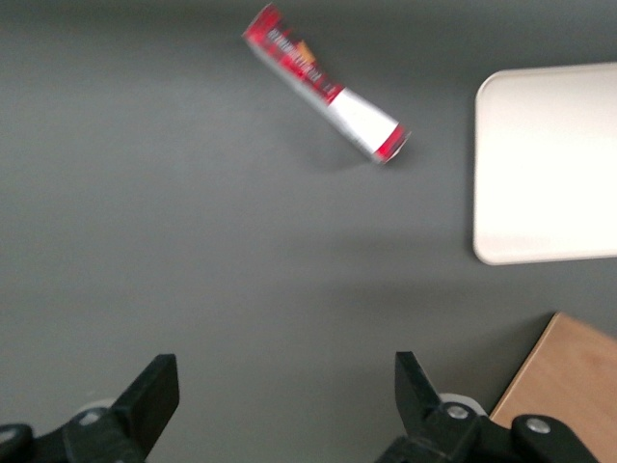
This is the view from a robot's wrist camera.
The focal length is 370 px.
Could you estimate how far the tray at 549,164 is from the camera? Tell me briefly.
It's roughly 52.8 cm from the lens.
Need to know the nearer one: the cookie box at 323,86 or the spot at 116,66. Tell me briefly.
The closer one is the cookie box at 323,86.
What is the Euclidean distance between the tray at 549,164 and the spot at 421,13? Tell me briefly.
27.5 cm or so.
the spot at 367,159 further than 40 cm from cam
Yes.
